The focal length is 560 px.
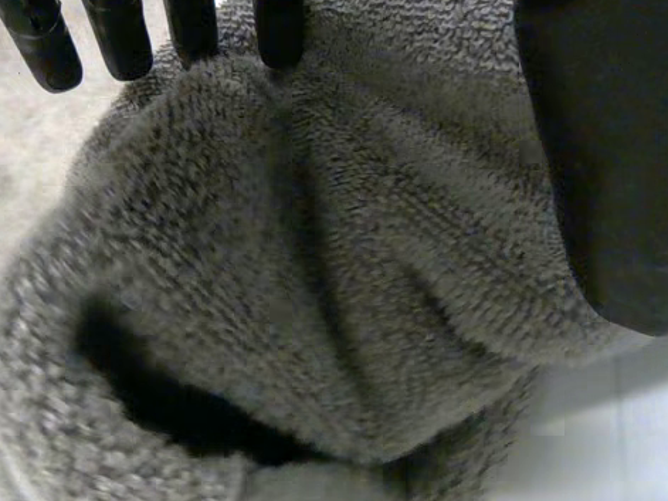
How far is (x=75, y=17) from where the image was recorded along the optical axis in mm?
655

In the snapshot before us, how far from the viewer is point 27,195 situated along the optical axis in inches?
22.57

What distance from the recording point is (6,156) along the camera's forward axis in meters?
0.562

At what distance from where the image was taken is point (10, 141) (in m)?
0.569

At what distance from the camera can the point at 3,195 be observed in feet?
1.814

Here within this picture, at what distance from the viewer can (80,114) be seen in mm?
641

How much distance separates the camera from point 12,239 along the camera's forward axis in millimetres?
553
